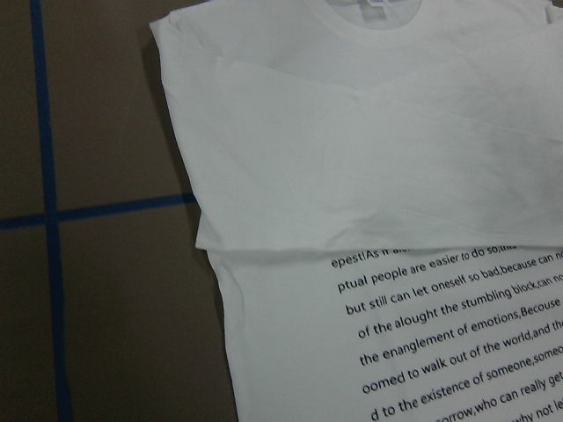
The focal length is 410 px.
the surface at [140, 160] or the surface at [376, 115] nearer camera:
the surface at [140, 160]
far object the surface at [499, 211] vs the surface at [41, 147]:
the surface at [499, 211]
measured distance the surface at [41, 147] to the surface at [297, 250]:
245 millimeters
the surface at [499, 211] / the surface at [500, 228] distance:
19 millimeters
